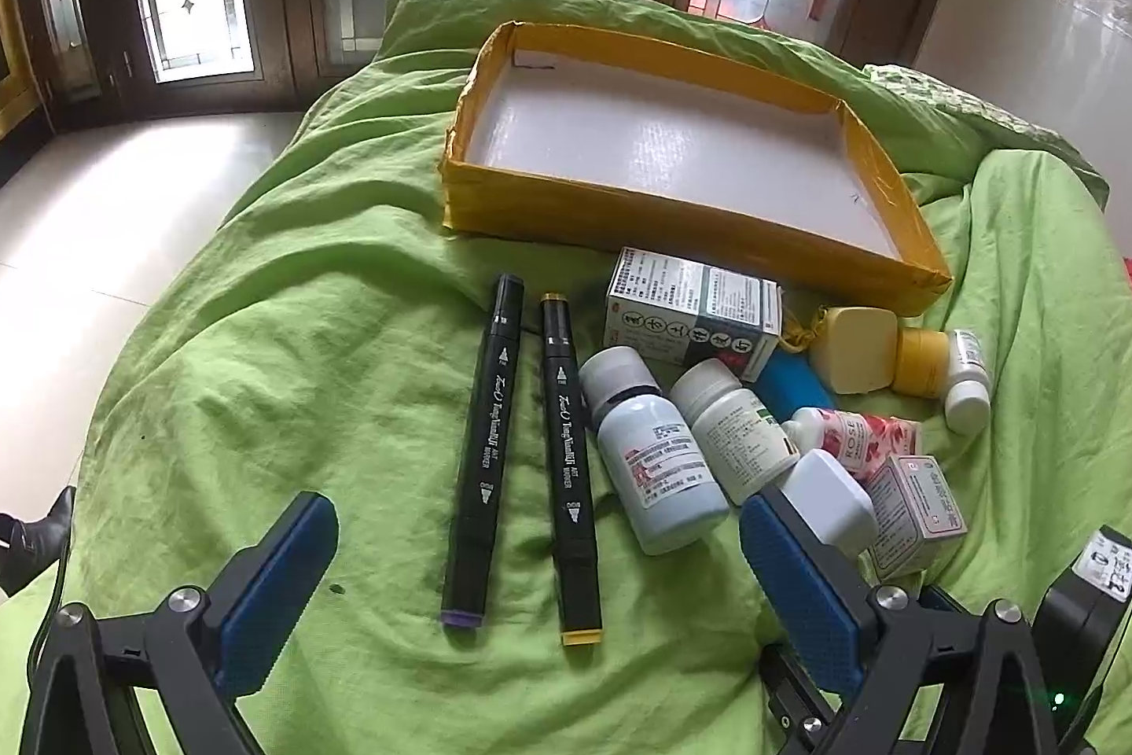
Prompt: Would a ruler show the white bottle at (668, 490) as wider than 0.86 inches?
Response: yes

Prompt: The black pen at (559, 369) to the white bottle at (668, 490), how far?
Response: 2.6 inches

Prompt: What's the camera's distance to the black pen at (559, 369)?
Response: 7.6 inches

